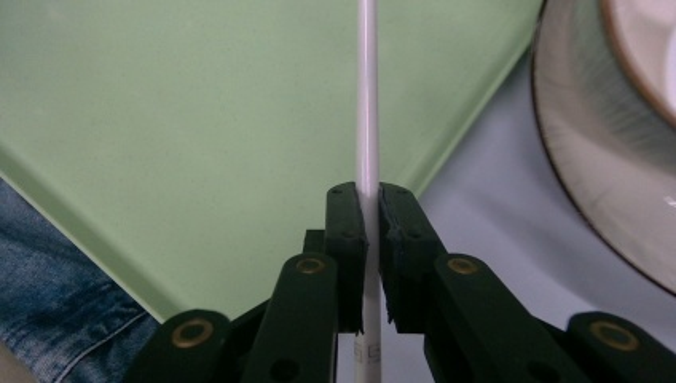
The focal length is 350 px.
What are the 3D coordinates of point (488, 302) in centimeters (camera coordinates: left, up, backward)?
(-2.6, -1.9, -6.0)

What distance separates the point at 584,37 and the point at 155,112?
195 mm

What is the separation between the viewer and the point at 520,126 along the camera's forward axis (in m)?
0.152

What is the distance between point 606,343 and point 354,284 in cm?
4.4

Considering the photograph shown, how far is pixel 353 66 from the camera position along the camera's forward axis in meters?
0.165

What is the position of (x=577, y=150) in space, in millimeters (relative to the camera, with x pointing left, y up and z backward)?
(-89, 15, -127)

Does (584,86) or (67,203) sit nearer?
(584,86)

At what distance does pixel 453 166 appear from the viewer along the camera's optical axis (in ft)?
0.513

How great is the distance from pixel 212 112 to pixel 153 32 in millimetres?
60

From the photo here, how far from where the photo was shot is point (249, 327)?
0.066m

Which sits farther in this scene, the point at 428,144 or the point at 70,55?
the point at 70,55

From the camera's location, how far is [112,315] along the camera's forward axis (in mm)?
235

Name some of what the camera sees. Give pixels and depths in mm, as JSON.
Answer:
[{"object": "plate", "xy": [589, 160], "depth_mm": 130}, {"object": "tray", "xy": [198, 120], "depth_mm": 179}, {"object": "chopstick", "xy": [367, 120], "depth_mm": 91}]

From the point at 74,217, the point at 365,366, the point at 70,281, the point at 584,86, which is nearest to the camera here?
the point at 365,366

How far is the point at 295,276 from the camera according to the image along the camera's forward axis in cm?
6.7

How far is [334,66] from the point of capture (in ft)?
0.547

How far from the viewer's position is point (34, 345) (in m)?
0.237

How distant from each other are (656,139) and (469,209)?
0.068m
